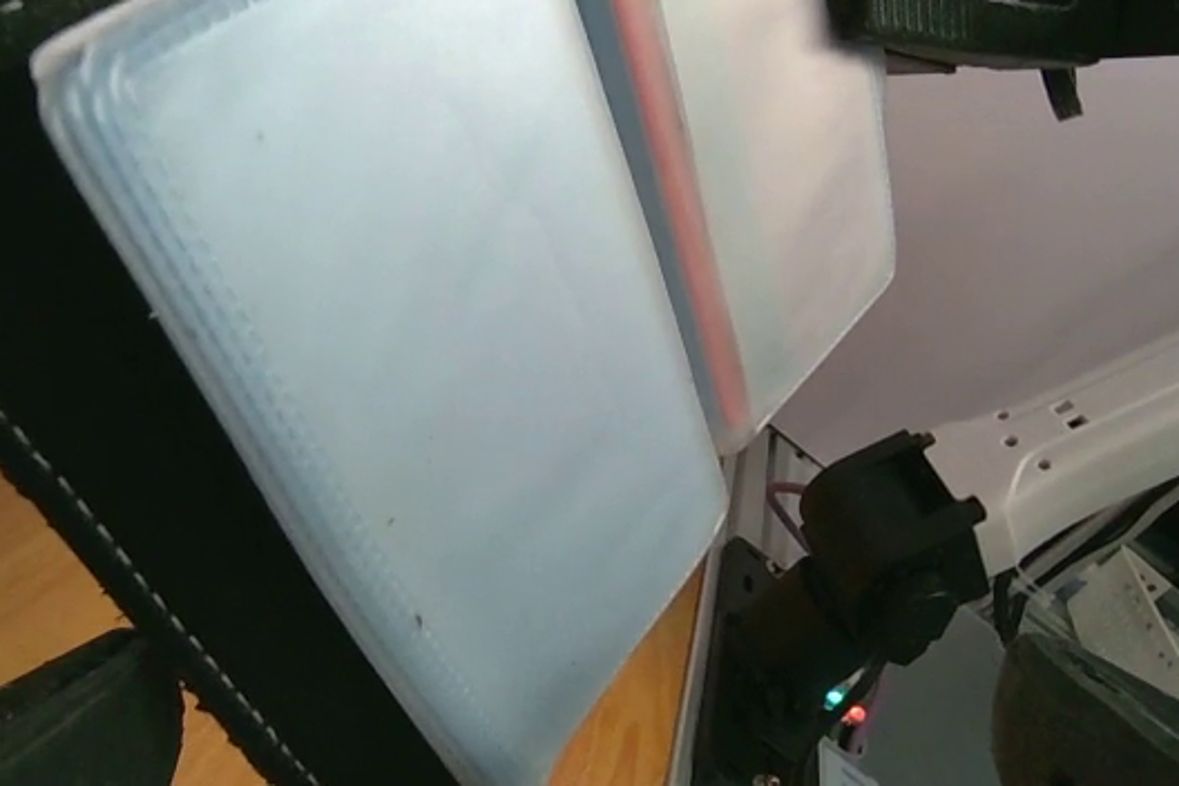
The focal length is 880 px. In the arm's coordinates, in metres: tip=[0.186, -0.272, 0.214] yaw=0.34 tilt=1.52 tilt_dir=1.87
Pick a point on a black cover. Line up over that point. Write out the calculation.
Black cover: at (10, 307)
Where the gripper would land: (536, 732)
Gap right in the image ≈ -0.064 m
Gap up in the image ≈ -0.007 m (measured parallel to the ground, though from here the point appears above the landing spot)
Image right, in the arm's axes = (cos(yaw), sin(yaw)) = (cos(0.34), sin(0.34)) = (0.943, 0.333)
Image up, in the arm's axes = (-sin(yaw), cos(yaw)) = (-0.333, 0.943)
Move = gap right · image right + gap up · image up = -0.064 · (0.943, 0.333) + (-0.007) · (-0.333, 0.943) = (-0.058, -0.028) m
New position = tip + move = (0.186, -0.272) + (-0.058, -0.028) = (0.128, -0.300) m
Distance to move = √((-0.058)² + (-0.028)²) = 0.064 m
Lined up before the move (within 0.02 m)? 0.064 ≥ 0.02, so no
